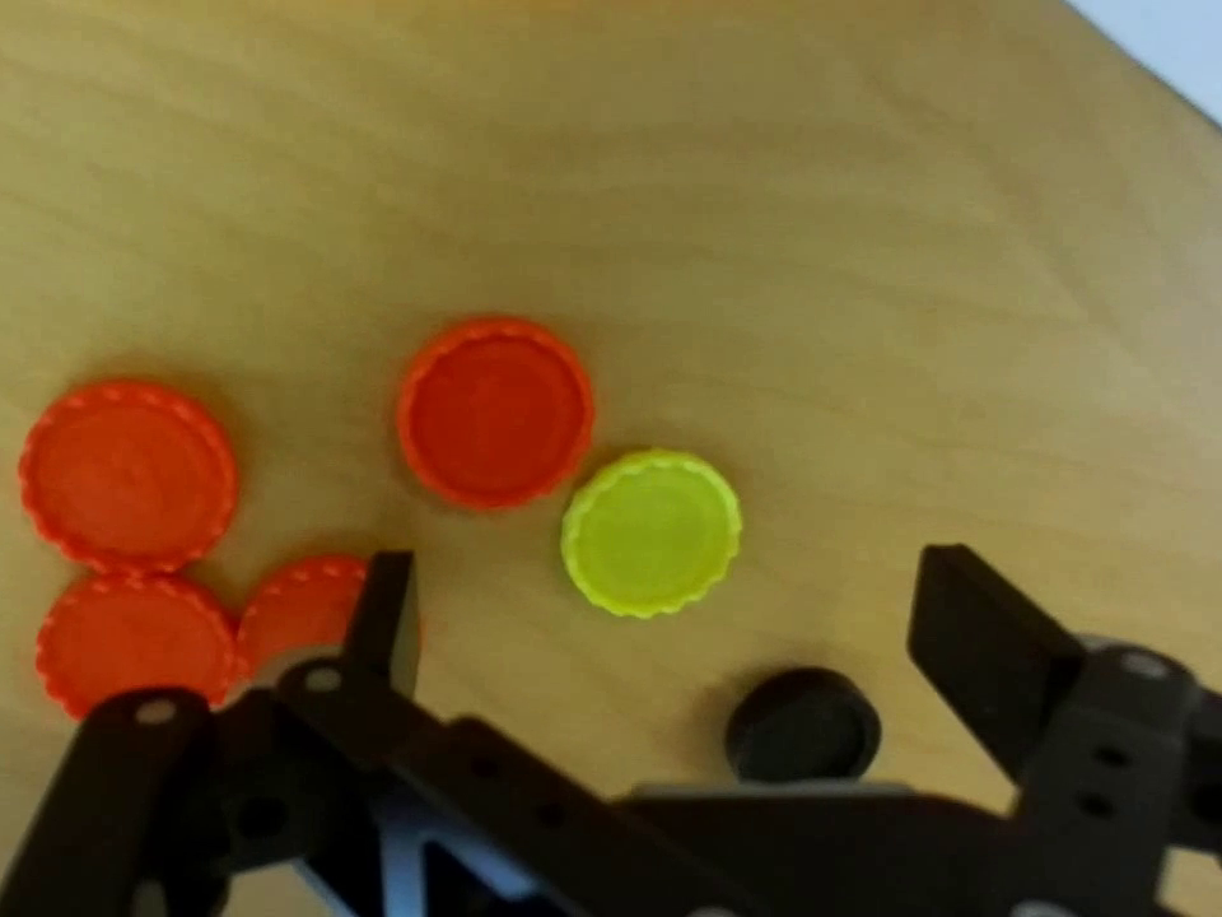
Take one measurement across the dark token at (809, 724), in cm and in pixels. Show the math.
Real span ≈ 3.1 cm
Edge pixels: (727, 724), (880, 724)
Apparent span = 880 - 727 = 153 px
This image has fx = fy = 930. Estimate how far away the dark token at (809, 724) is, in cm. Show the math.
Distance from the camera = focal length · real span / apparent span = 930 · 3.1 / 153 = 18.8 cm
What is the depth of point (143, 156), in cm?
12.9
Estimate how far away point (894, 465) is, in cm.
17.0
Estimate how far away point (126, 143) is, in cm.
12.8
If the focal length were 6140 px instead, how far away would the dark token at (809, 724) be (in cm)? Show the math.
Distance from the camera = focal length · real span / apparent span = 6140 · 3.1 / 153 = 124.4 cm
